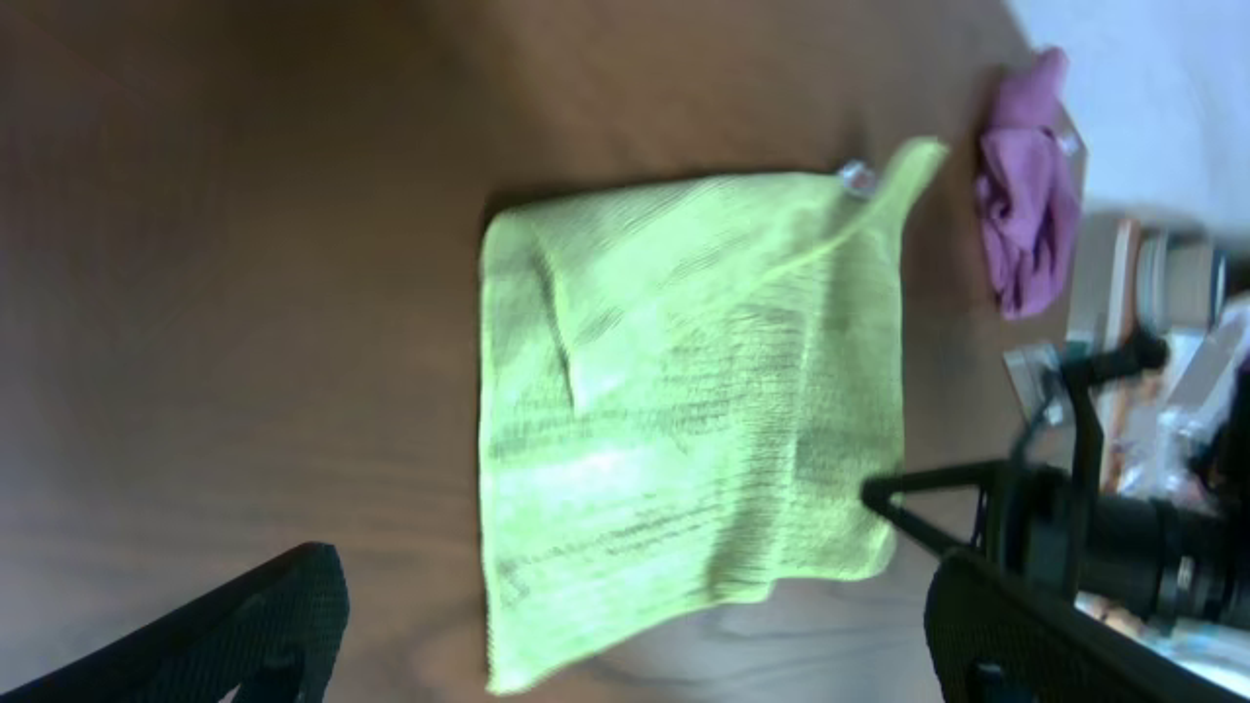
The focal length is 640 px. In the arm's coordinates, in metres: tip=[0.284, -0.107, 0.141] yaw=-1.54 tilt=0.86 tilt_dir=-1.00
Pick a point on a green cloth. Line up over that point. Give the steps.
Green cloth: pixel (692, 301)
Where the gripper would land: (292, 434)
Error right in the picture: about 0.188 m
Error up in the picture: about 0.047 m
Picture right, in the arm's axes = (cos(yaw), sin(yaw)) = (cos(-1.54), sin(-1.54)) = (0.031, -1.000)
Picture up, in the arm's axes = (-sin(yaw), cos(yaw)) = (1.000, 0.031)
Move = error right * picture right + error up * picture up = 0.188 * (0.031, -1.000) + 0.047 * (1.000, 0.031) = (0.053, -0.187) m
Target = tip + move = (0.284, -0.107) + (0.053, -0.187) = (0.337, -0.294) m
Distance to move = sqrt(0.053^2 + (-0.187)^2) = 0.194 m
Lined up before the move (within 0.02 m)? 0.194 >= 0.02, so no
